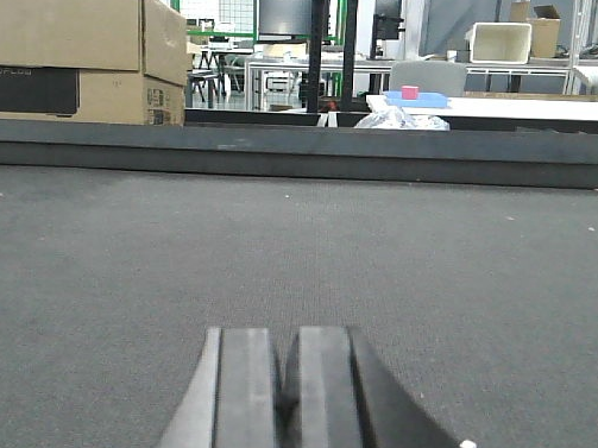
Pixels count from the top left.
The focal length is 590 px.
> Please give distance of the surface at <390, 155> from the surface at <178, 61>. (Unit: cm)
I get 44.3 cm.
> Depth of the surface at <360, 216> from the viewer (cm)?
Its depth is about 77.1 cm.
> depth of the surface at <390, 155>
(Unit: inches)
It's about 36.4 in away.
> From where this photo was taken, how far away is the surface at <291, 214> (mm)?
Around 777 mm.
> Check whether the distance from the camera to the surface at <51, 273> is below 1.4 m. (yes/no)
yes
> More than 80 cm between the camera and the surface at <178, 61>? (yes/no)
yes
